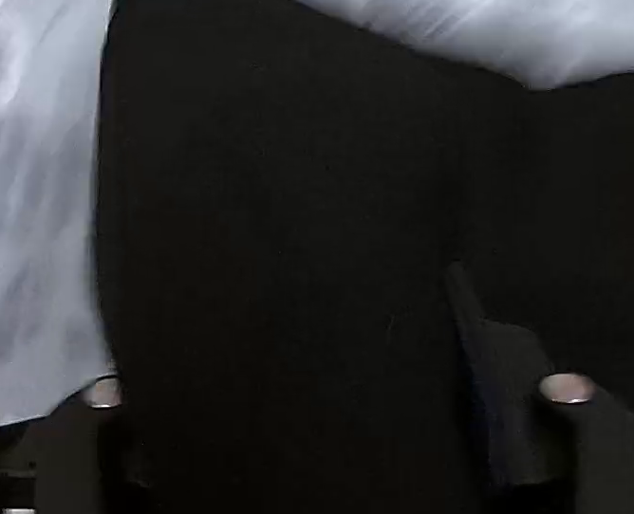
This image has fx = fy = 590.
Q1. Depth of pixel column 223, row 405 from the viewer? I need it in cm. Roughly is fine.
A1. 8 centimeters

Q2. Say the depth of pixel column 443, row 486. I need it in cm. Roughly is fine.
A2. 8 centimeters

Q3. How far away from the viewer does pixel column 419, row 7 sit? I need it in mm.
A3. 243 millimeters

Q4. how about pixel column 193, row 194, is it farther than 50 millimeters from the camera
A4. yep

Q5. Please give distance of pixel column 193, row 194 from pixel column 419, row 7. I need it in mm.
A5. 181 millimeters

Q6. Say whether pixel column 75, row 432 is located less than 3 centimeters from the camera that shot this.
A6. nope

